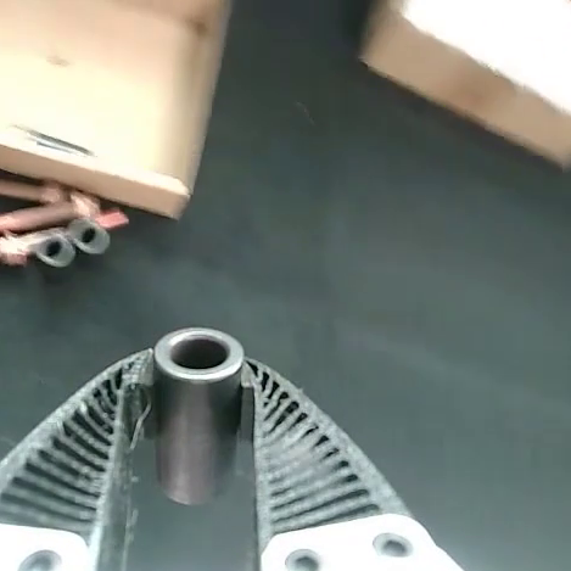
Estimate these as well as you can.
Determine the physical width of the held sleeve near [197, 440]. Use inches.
0.8 inches

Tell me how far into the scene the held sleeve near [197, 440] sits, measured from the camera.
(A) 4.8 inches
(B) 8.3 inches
A

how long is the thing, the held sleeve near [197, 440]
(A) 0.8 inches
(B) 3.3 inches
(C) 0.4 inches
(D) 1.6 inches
D

